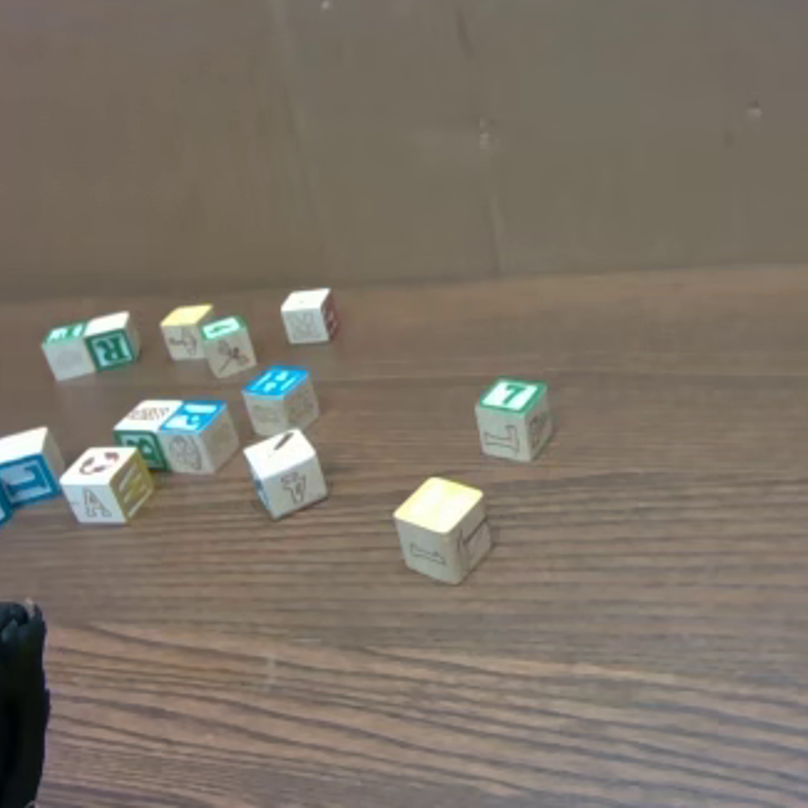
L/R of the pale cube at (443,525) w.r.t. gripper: left
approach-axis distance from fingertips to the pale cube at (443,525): 207 millimeters
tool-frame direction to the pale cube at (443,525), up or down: down
